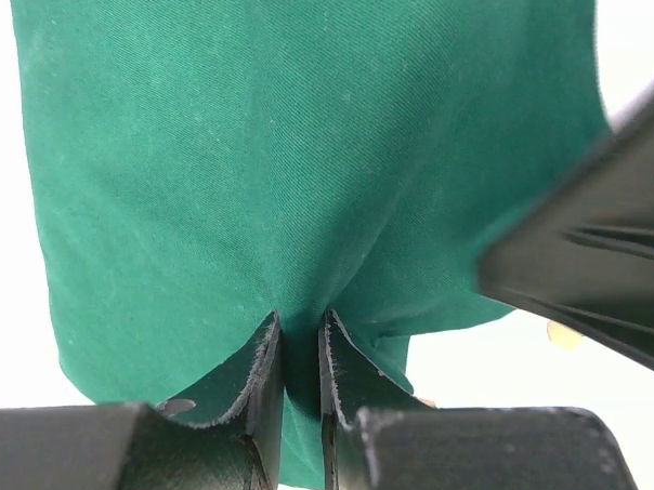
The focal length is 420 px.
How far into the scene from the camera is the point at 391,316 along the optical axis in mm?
162

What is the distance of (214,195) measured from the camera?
0.16 m

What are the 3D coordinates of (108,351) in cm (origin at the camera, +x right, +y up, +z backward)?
(-11.4, -5.5, -21.9)

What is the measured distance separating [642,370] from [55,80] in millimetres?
287

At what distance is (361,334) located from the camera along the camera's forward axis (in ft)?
0.53

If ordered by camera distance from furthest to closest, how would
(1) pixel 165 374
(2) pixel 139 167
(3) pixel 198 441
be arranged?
(1) pixel 165 374, (2) pixel 139 167, (3) pixel 198 441

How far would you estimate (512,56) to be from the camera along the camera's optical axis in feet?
0.42

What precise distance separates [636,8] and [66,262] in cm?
25.6

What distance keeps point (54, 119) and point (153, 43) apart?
0.206 ft

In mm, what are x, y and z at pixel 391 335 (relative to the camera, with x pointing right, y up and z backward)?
(27, -38, -176)

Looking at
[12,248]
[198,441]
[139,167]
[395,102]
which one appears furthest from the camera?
[12,248]

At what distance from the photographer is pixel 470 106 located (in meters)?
0.13

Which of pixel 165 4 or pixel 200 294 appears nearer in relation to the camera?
pixel 165 4

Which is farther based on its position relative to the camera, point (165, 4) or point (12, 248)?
point (12, 248)

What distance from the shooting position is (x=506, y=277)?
122mm

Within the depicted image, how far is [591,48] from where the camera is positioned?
0.14m

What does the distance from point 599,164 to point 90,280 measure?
0.21 m

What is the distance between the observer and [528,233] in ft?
0.37

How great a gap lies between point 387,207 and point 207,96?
0.267ft

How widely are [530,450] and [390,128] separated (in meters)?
0.10

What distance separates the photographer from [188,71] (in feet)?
0.52

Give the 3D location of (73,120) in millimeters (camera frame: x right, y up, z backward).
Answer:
(-109, 54, -180)
